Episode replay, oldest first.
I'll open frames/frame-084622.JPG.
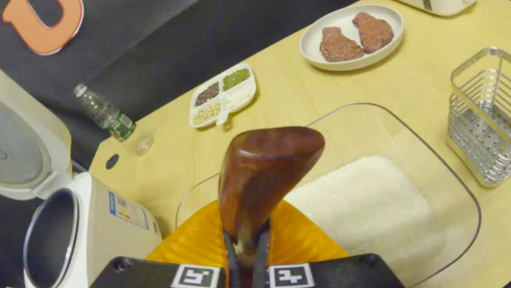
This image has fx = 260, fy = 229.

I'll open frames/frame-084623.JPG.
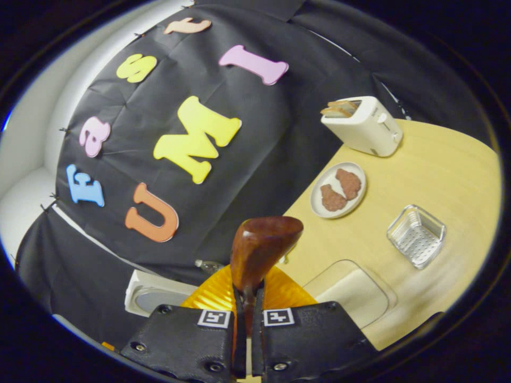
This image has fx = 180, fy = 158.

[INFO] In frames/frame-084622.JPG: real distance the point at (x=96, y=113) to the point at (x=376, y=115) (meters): 0.531
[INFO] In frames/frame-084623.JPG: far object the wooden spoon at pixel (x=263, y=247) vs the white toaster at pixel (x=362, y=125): white toaster
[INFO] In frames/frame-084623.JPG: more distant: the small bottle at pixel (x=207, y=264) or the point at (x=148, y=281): small bottle at pixel (x=207, y=264)
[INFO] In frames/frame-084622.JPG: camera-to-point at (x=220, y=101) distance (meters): 0.516
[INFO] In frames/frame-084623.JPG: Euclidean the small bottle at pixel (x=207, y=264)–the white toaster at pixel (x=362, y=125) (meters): 0.726
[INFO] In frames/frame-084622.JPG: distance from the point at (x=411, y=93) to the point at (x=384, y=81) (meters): 0.052
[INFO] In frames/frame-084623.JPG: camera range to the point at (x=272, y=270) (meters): 0.121
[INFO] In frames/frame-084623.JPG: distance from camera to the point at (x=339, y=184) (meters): 0.511
